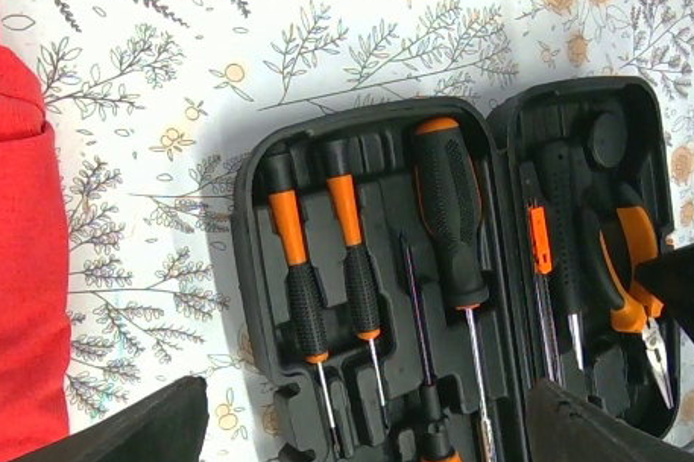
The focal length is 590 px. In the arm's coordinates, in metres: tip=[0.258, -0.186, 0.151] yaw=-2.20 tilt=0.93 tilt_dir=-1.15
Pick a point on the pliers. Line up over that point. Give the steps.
Pliers: pixel (634, 306)
Going straight down, the gripper lands at: (196, 327)
Error right in the image ≈ 0.267 m
Error up in the image ≈ -0.002 m
Image right, in the arm's axes = (cos(yaw), sin(yaw)) = (cos(-2.20), sin(-2.20)) = (-0.589, -0.808)
Image up, in the arm's axes = (-sin(yaw), cos(yaw)) = (0.808, -0.589)
Move = error right * image right + error up * image up = 0.267 * (-0.589, -0.808) + (-0.002) * (0.808, -0.589) = (-0.159, -0.215) m
Goal = tip + move = (0.258, -0.186) + (-0.159, -0.215) = (0.099, -0.401) m
Distance to move = sqrt((-0.159)^2 + (-0.215)^2) = 0.267 m
Lined up to begin with (within 0.02 m)? 0.267 >= 0.02, so no
